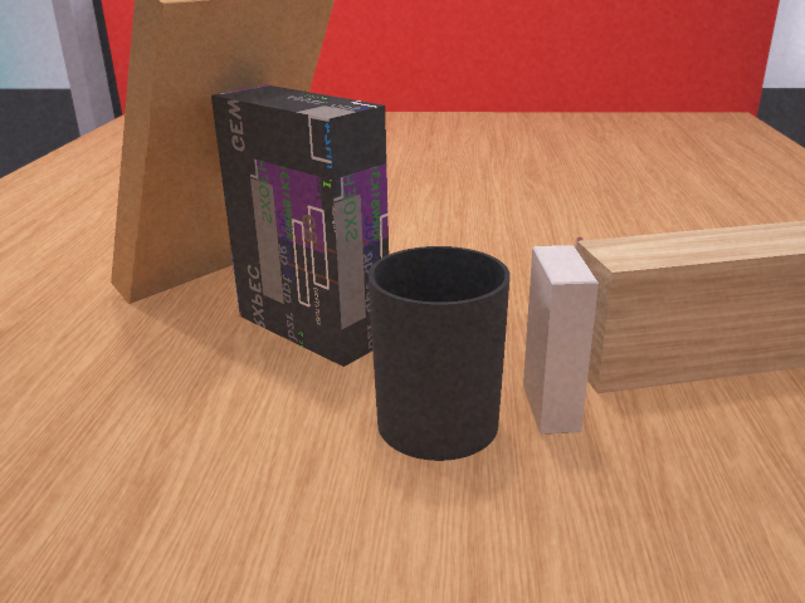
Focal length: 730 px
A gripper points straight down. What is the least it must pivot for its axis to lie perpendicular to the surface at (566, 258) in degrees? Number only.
0

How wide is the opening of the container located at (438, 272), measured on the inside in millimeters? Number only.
62

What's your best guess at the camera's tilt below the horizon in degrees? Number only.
27

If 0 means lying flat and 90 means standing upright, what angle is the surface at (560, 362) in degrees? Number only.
90

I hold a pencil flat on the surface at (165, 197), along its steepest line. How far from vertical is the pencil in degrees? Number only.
27

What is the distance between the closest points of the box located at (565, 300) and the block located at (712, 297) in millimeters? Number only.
17

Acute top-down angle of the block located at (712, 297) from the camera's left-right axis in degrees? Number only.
11

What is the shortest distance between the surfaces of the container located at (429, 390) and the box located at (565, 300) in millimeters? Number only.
17

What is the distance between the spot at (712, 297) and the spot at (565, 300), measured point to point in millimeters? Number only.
105

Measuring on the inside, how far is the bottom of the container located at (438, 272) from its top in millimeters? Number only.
84

